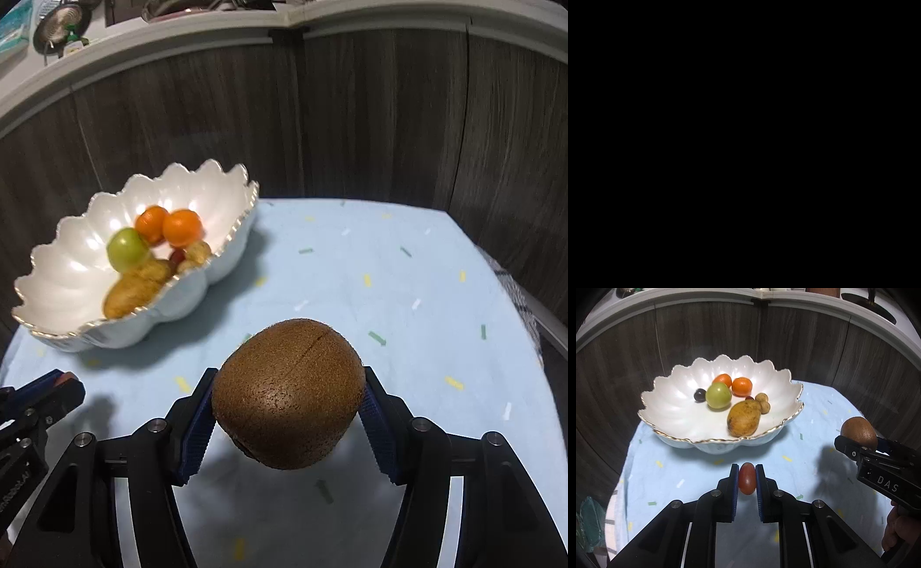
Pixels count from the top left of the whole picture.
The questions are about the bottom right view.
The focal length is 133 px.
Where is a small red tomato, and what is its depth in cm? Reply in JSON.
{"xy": [747, 479], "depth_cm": 10.7}
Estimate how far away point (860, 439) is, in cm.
10.9
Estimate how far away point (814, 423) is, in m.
0.243
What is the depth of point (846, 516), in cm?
12.1
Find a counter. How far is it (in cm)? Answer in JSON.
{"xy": [813, 426], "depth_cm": 23.7}
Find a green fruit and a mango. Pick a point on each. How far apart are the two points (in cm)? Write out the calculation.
Green fruit: pixel (718, 395), depth ≈ 21.5 cm
Mango: pixel (745, 419), depth ≈ 17.8 cm
Gap across the image ≈ 6.5 cm
Depth gap = 21.5 - 17.8 = 3.7 cm
Total distance = sqrt(gap across the image^2 + depth gap^2) = sqrt(6.5^2 + 3.7^2) = 7.5 cm
